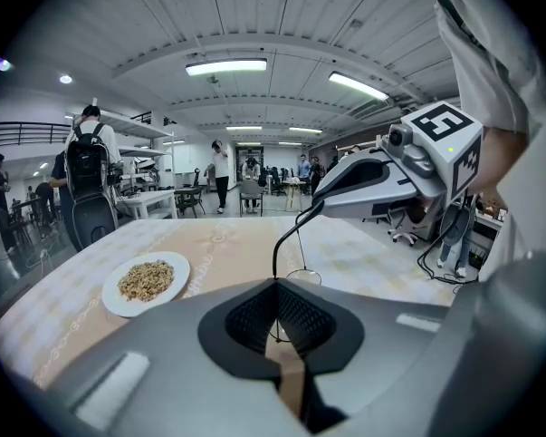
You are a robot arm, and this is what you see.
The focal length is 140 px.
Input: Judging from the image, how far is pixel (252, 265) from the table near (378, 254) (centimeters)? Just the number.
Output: 27
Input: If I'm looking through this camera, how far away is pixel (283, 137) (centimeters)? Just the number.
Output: 464
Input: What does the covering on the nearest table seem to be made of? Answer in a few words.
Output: Fabric or plastic sheeting
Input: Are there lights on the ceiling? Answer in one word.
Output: Yes
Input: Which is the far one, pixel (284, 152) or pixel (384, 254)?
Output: pixel (284, 152)
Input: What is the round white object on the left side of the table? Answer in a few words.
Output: A plate
